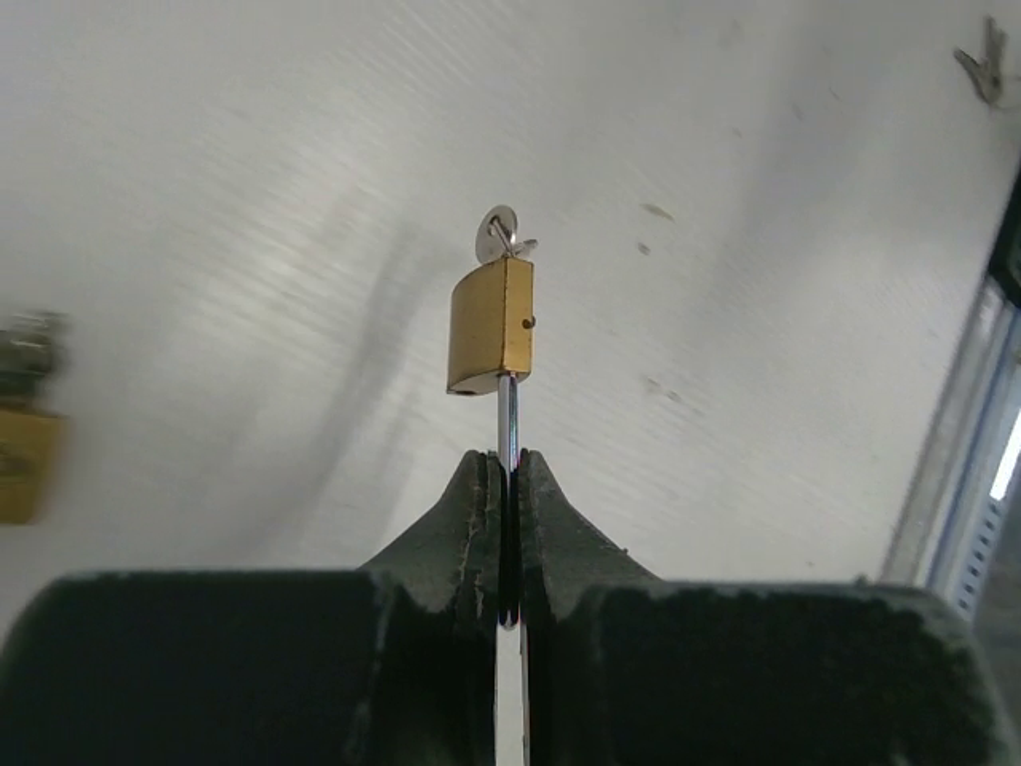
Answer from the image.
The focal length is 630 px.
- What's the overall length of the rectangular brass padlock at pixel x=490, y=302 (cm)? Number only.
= 2.9
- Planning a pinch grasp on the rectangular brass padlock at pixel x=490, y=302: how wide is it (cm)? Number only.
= 1.8
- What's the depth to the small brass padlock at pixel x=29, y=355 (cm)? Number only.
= 14.4
